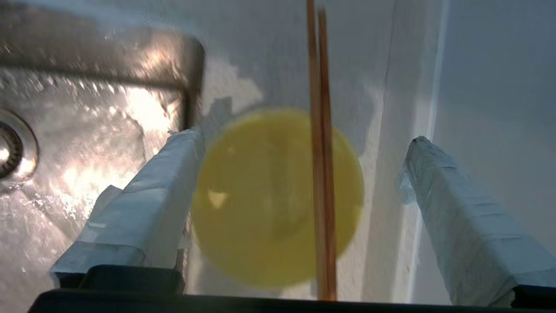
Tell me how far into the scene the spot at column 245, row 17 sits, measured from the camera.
22.4 centimeters

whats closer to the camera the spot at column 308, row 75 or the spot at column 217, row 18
the spot at column 217, row 18

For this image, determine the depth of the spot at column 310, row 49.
25.2 centimeters

